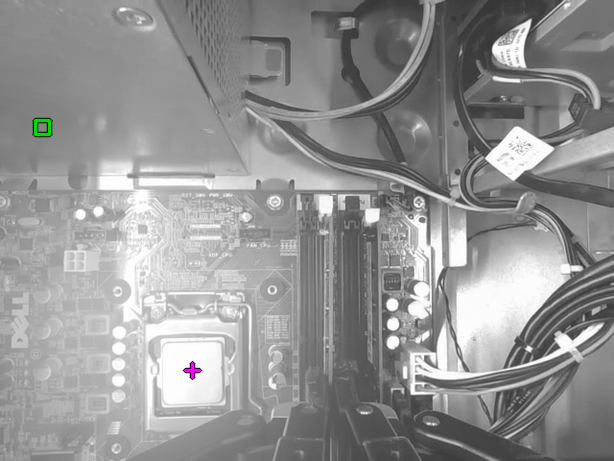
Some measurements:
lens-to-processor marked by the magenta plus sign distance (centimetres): 18.0
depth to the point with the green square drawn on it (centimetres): 11.7
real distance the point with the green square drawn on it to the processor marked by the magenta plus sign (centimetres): 12.0
